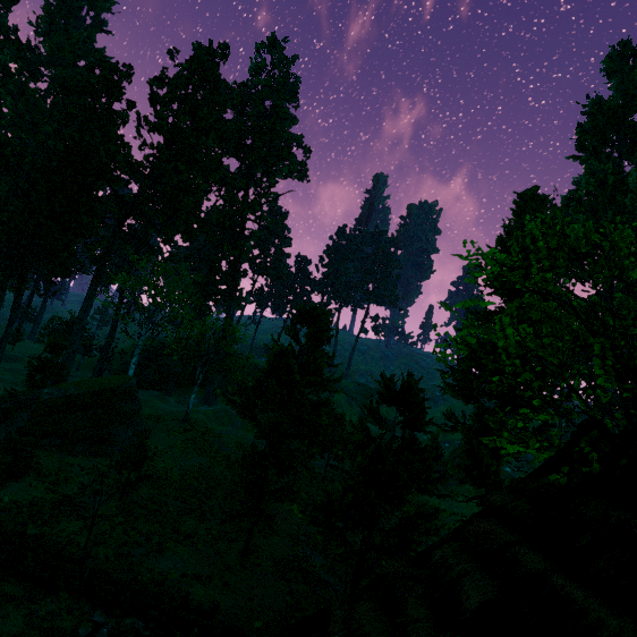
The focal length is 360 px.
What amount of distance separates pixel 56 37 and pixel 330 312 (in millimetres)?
74453

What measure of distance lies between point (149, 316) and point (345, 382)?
130ft

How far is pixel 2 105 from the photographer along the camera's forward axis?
196 feet

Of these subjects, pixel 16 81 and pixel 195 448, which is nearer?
pixel 195 448

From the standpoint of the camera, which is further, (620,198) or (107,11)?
(107,11)

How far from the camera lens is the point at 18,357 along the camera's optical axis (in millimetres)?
47525

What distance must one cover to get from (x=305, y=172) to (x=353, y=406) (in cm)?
3993

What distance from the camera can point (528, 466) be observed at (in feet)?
152

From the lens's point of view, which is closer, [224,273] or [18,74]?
[224,273]

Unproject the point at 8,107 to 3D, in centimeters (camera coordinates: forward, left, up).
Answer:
(6011, 5091, 3456)

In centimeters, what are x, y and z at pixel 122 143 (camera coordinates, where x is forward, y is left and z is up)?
(4312, 2312, 2058)

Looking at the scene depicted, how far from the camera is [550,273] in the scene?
274 inches

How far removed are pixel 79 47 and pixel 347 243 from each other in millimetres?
57741

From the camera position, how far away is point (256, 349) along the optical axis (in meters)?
78.8

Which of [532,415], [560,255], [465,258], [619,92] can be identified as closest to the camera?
[560,255]

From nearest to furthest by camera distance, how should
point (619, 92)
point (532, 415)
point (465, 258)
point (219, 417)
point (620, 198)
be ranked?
1. point (465, 258)
2. point (532, 415)
3. point (219, 417)
4. point (620, 198)
5. point (619, 92)

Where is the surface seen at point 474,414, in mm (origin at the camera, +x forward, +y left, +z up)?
(18362, -7912, -4910)

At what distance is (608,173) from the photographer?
159ft

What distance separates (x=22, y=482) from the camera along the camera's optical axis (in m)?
17.6

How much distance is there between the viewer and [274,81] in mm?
58822

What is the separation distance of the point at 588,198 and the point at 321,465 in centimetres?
5305

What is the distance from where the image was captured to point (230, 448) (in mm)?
30992

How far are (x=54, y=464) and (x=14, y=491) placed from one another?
189 inches
